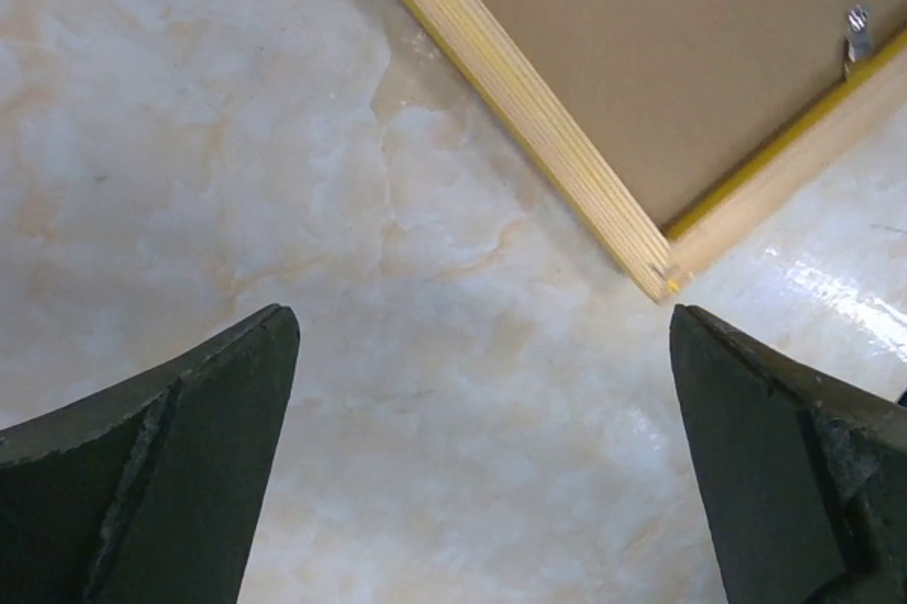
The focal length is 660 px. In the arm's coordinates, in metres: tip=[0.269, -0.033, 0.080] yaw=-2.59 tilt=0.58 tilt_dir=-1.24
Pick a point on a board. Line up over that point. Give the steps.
Board: pixel (630, 2)
Going straight down, the gripper lands at: (452, 234)
Offset right in the picture ~ 0.055 m
Offset up in the picture ~ 0.073 m
Picture right, in the arm's axes = (cos(yaw), sin(yaw)) = (cos(-2.59), sin(-2.59)) = (-0.852, -0.524)
Picture up, in the arm's axes = (-sin(yaw), cos(yaw)) = (0.524, -0.852)
Move = offset right * picture right + offset up * picture up = 0.055 * (-0.852, -0.524) + 0.073 * (0.524, -0.852) = (-0.009, -0.091) m
Goal = tip + move = (0.269, -0.033) + (-0.009, -0.091) = (0.260, -0.124) m
Length of the move = sqrt((-0.009)**2 + (-0.091)**2) = 0.091 m
Already lined up (within 0.02 m)? 0.091 >= 0.02, so no
